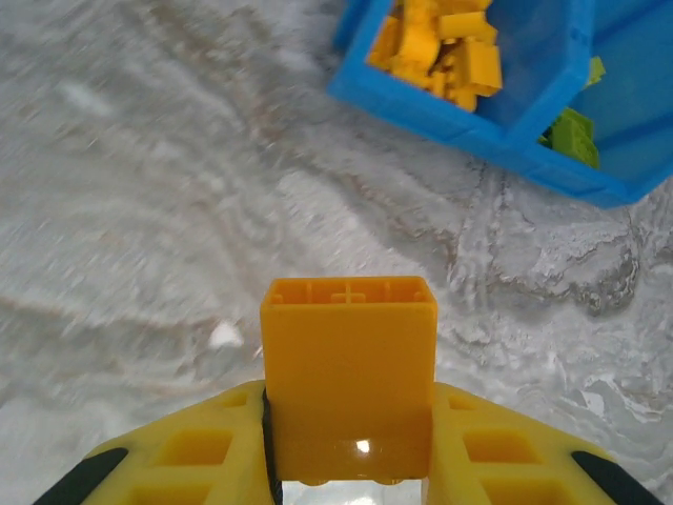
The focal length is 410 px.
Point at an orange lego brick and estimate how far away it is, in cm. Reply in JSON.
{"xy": [349, 342], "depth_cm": 7.6}
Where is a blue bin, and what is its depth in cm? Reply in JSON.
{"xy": [550, 39], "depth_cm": 30.4}
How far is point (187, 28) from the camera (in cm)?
29.8
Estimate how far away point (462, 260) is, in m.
0.36
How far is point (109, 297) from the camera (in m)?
0.26
